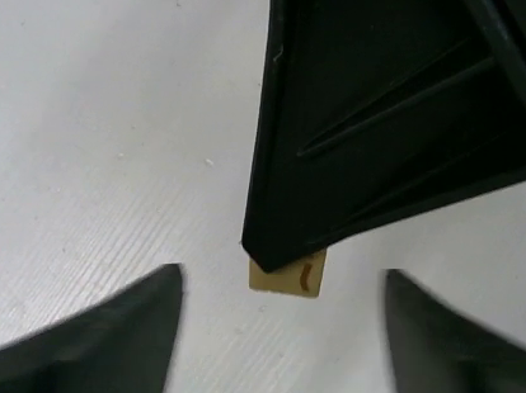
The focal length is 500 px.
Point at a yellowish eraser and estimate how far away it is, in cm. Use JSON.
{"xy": [299, 279], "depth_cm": 14.4}
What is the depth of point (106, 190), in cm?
27.4
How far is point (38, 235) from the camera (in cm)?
27.0
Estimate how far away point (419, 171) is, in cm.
11.0
